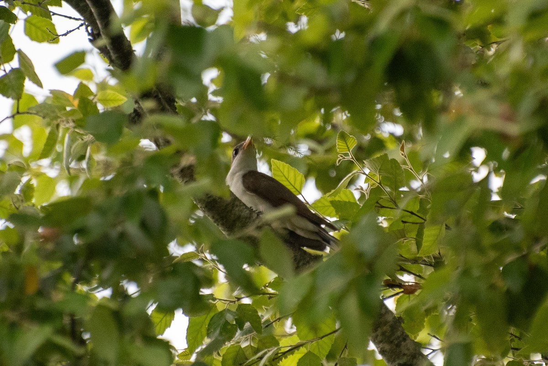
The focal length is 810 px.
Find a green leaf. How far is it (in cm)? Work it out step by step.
Location: (235, 261)
Edges: (222, 239), (255, 292)
Apparent size = √((255 − 222)² + (292 − 239)²) = 62 px
True size ≈ 6.9 cm
Depth = focal length × true size / apparent size = 810 × 6.9 / 62 = 90.1 cm
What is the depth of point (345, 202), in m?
1.296
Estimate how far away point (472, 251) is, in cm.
95.1
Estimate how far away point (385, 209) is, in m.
1.288
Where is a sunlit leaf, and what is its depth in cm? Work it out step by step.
Location: (28, 68)
Edges: (17, 50), (40, 87)
Apparent size = √((40 − 17)² + (87 − 50)²) = 44 px
True size ≈ 6.5 cm
Depth = focal length × true size / apparent size = 810 × 6.5 / 44 = 119.7 cm
